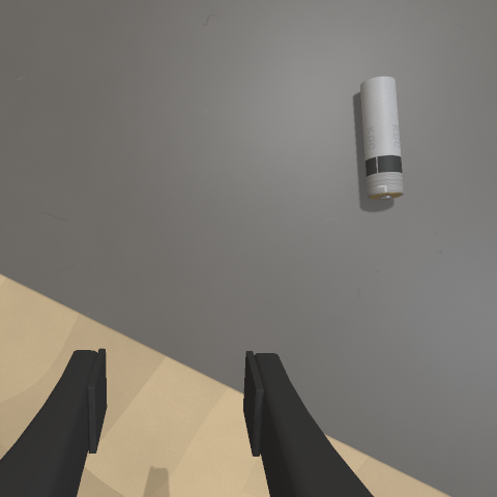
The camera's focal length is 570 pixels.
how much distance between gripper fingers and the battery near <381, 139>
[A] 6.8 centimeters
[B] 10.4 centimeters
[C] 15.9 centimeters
[C]
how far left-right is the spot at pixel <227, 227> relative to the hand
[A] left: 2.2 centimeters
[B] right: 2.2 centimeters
[B]
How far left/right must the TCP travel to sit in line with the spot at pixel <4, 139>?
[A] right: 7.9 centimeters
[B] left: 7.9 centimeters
[B]
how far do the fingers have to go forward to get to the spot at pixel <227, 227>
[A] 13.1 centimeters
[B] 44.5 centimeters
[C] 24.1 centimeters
[A]
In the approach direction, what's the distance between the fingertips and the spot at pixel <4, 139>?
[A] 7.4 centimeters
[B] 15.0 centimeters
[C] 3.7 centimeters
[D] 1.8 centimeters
[B]
